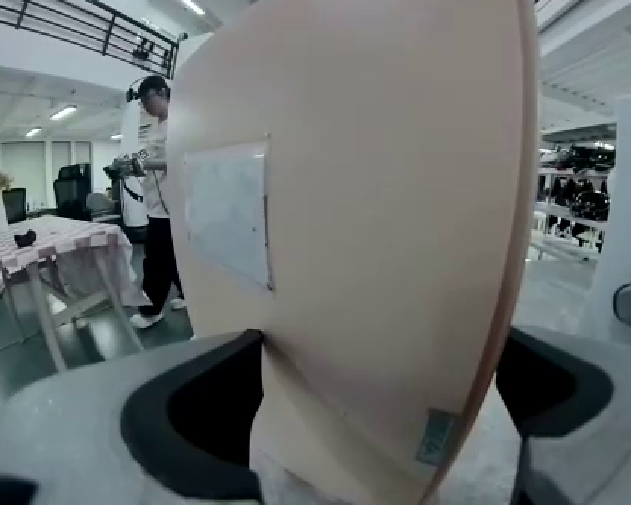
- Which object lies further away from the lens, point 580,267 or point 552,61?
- Point 552,61.
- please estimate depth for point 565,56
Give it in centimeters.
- 82.8 centimetres.
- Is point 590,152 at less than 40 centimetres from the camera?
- No.
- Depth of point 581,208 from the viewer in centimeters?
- 104.0 centimetres.
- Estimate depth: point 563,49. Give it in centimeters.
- 75.1 centimetres.
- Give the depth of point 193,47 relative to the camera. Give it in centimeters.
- 331.7 centimetres.
